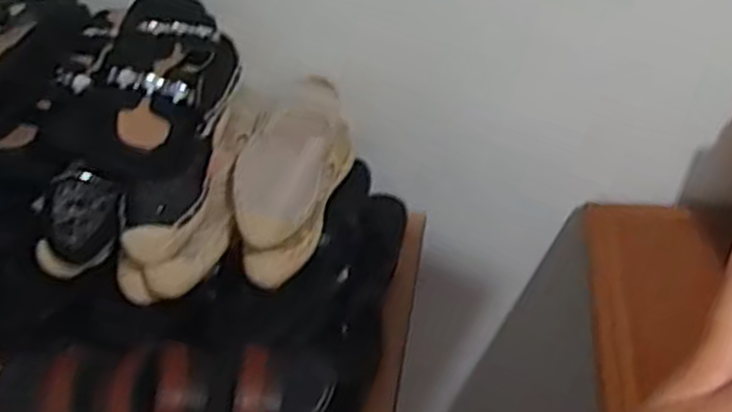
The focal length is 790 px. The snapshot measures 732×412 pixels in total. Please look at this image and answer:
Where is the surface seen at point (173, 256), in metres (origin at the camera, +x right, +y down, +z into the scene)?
(-0.181, 0.049, 0.777)

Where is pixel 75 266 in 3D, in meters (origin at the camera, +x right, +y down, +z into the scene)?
(-0.296, 0.064, 0.849)

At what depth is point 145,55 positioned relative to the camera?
0.85 metres

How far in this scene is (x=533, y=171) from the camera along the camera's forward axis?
1273 millimetres

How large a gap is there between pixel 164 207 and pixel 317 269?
205mm

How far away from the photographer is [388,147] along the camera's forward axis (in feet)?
4.40

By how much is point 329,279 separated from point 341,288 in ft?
0.06

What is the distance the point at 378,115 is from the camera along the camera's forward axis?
136.3cm

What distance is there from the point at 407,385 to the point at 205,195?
0.62 m

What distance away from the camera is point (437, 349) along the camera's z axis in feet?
4.27

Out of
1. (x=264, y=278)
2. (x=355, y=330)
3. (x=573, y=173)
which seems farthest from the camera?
(x=573, y=173)

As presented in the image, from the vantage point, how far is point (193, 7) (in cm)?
95.8

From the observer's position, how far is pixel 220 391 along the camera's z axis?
74.5cm

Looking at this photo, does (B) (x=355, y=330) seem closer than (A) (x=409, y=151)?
Yes

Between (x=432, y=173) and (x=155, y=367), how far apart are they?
69.0cm

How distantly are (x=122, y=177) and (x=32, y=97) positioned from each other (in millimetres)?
115

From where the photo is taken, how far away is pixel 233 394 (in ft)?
2.46

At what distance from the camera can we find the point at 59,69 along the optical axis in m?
0.82

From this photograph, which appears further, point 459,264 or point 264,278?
point 459,264

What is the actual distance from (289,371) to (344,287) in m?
0.14

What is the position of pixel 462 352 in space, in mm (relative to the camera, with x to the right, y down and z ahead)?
(166, 246, 1301)

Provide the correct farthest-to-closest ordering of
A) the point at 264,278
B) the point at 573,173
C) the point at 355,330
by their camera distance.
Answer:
1. the point at 573,173
2. the point at 355,330
3. the point at 264,278
